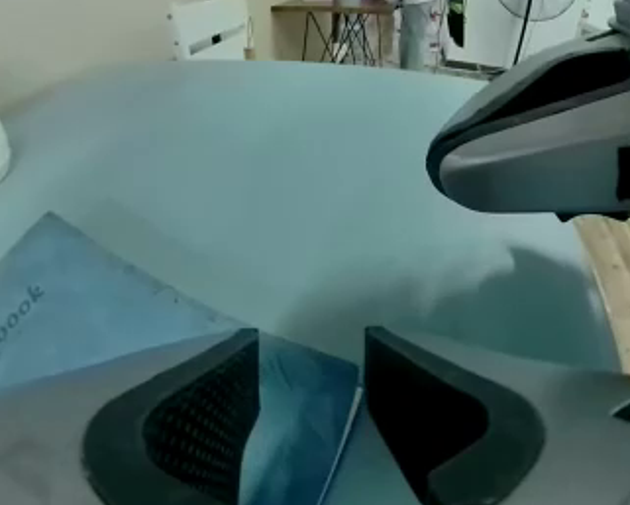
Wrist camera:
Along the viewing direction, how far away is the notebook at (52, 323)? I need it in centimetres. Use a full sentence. The distance between the lens and the notebook at (52, 323) is 12.0 cm.
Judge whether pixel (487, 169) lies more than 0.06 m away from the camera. yes
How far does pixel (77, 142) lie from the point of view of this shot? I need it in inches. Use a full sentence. Relative to the camera, pixel (77, 142) sits at a depth of 9.8 in.
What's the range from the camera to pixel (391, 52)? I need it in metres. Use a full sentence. The z-distance from the camera to pixel (391, 52) is 2.139 m.
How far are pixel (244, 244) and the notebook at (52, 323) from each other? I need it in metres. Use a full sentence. Going straight from pixel (244, 244) to the notebook at (52, 323) covers 0.108 m.
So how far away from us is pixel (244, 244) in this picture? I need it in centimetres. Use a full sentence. Pixel (244, 244) sits 16.5 cm from the camera.
